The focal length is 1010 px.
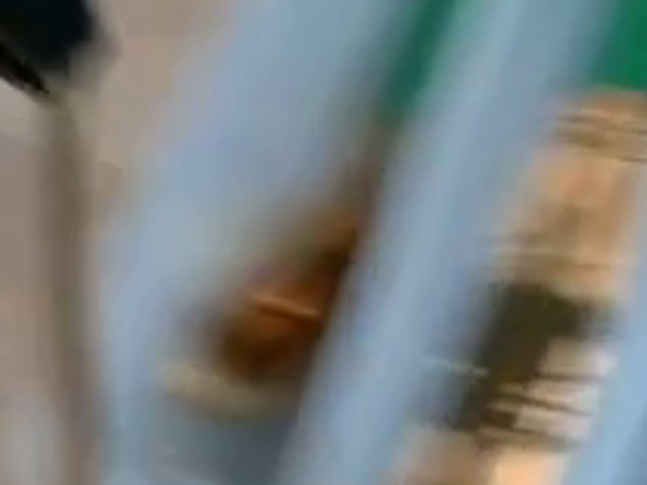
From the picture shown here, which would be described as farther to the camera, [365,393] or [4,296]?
[4,296]

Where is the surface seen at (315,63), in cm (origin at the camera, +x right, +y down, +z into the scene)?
(-0.1, -4.9, 29.1)

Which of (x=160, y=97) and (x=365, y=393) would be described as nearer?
(x=365, y=393)

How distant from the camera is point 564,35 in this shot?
0.276 metres

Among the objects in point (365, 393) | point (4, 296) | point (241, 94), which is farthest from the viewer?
point (4, 296)

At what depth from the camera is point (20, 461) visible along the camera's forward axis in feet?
0.970

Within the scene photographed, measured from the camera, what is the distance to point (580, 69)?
0.888 ft

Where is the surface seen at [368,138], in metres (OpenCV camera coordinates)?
(0.013, -0.028, 0.281)

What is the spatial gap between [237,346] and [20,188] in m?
0.121

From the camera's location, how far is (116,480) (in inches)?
9.60

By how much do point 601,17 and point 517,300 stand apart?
84mm

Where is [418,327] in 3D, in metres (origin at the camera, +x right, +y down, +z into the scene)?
(0.025, 0.022, 0.255)

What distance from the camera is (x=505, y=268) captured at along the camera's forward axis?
0.255 m

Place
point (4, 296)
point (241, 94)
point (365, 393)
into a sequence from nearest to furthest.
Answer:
point (365, 393)
point (241, 94)
point (4, 296)

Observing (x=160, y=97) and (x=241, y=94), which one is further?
(x=160, y=97)

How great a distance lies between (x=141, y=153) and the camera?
1.059ft

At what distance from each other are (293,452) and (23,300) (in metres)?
0.111

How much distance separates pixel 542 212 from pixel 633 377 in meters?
0.050

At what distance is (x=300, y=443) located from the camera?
24.9 cm

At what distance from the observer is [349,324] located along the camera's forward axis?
247 mm

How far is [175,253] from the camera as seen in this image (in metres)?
0.265

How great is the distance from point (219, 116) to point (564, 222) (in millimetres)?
93

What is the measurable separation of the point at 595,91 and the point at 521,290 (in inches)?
2.32
